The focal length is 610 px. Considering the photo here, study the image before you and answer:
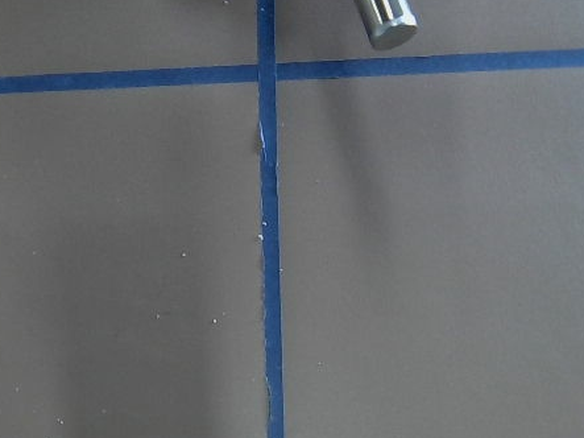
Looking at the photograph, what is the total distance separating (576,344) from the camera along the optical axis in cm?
35.1

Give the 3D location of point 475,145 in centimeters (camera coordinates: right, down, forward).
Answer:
(10.4, -4.1, 35.6)

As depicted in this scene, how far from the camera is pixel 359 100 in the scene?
1.172 ft

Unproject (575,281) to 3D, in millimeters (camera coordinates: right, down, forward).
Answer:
(160, 36, 352)

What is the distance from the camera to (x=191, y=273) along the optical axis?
354 mm

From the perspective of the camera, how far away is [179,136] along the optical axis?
35.7 cm

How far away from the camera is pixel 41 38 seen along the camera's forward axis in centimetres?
36.0

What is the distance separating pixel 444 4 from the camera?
359 mm

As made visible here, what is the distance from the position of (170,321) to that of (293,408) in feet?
0.289

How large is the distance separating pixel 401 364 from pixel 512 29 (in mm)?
200

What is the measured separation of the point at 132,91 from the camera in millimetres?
359

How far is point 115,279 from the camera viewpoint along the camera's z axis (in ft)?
1.163

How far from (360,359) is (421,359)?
3.4 cm

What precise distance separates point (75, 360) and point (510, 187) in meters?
0.272

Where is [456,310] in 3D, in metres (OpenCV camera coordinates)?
(0.094, 0.053, 0.352)

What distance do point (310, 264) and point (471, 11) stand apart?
0.557 feet

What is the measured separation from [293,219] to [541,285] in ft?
0.476

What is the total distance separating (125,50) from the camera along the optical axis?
0.360 m
